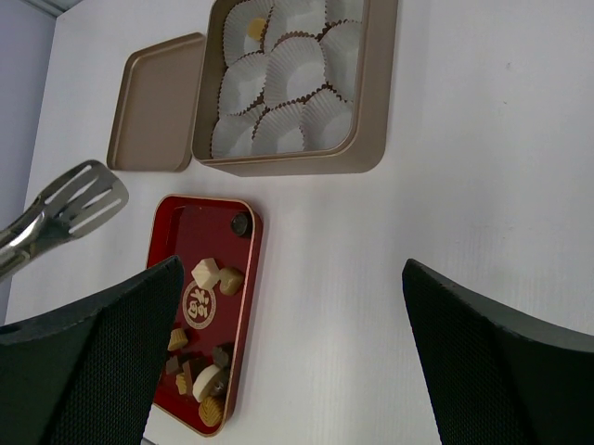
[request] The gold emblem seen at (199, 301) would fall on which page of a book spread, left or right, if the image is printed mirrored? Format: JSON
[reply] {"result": "right"}
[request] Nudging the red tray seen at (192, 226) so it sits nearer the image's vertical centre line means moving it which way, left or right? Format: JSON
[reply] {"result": "right"}
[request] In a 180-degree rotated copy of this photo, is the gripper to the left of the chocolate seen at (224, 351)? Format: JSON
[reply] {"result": "yes"}
